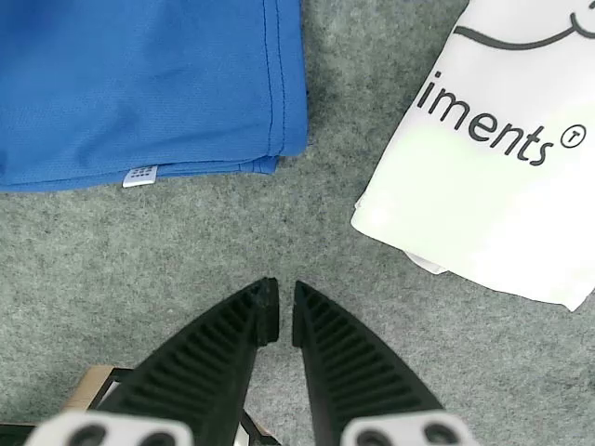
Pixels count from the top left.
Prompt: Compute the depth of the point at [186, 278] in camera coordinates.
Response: 24 cm

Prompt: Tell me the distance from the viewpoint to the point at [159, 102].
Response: 20 cm

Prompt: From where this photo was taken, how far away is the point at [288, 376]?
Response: 27 cm

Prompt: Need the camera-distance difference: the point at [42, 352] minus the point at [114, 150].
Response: 5 cm

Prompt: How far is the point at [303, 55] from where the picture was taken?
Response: 21 cm

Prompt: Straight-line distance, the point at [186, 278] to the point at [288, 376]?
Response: 9 cm

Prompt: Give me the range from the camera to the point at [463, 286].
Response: 25 cm

